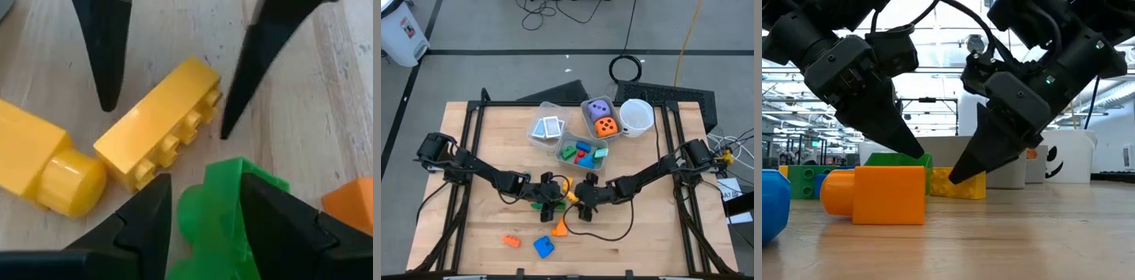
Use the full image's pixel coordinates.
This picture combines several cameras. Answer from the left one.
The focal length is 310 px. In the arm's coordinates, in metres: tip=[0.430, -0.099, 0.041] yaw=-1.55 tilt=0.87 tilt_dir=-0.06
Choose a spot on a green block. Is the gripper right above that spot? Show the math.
Green block: pixel (225, 231)
Where the gripper would land: (198, 195)
Error right in the image ≈ 0.008 m
Error up in the image ≈ -0.016 m
Image right, in the arm's axes = (cos(yaw), sin(yaw)) = (cos(-1.55), sin(-1.55)) = (0.021, -1.000)
Image up, in the arm's axes = (-sin(yaw), cos(yaw)) = (1.000, 0.021)
Move = error right × image right + error up × image up = 0.008 × (0.021, -1.000) + (-0.016) × (1.000, 0.021) = (-0.016, -0.008) m
New position = tip + move = (0.430, -0.099) + (-0.016, -0.008) = (0.414, -0.107) m
Length of the move = √((-0.016)² + (-0.008)²) = 0.018 m
Lined up (within 0.02 m)? 0.018 < 0.02, so yes
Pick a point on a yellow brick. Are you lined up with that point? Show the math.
Yellow brick: pixel (158, 121)
Where the gripper would land: (198, 195)
Error right in the image ≈ -0.016 m
Error up in the image ≈ 0.031 m
Image right, in the arm's axes = (cos(yaw), sin(yaw)) = (cos(-1.55), sin(-1.55)) = (0.021, -1.000)
Image up, in the arm's axes = (-sin(yaw), cos(yaw)) = (1.000, 0.021)
Move = error right × image right + error up × image up = -0.016 × (0.021, -1.000) + 0.031 × (1.000, 0.021) = (0.031, 0.017) m
New position = tip + move = (0.430, -0.099) + (0.031, 0.017) = (0.461, -0.082) m
Length of the move = √(0.031² + 0.017²) = 0.035 m
Lined up (within 0.02 m)? 0.035 ≥ 0.02, so no
